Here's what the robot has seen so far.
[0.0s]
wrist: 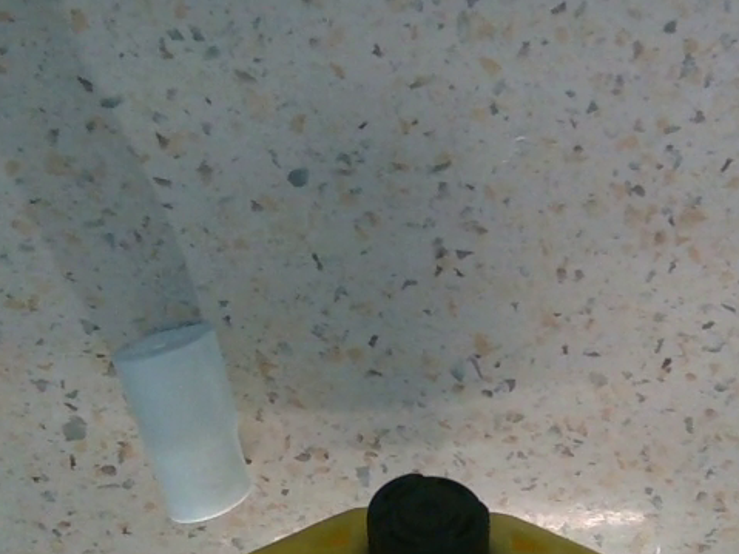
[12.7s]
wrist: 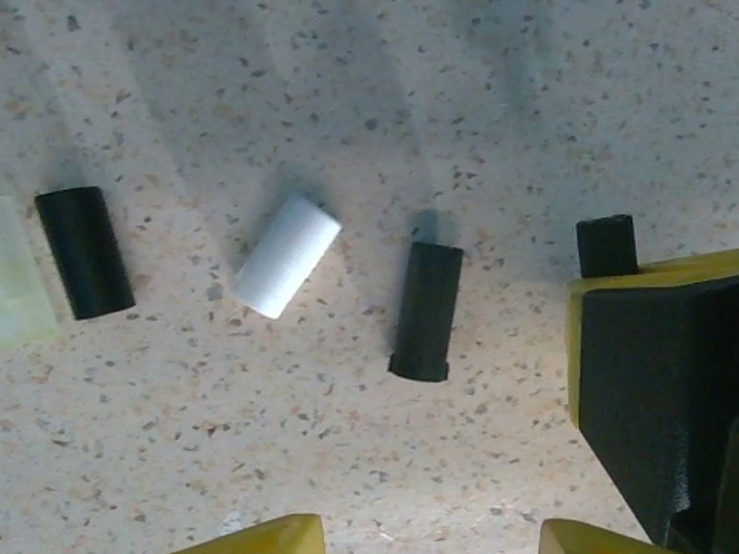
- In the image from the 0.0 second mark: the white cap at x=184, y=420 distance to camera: 4.3in
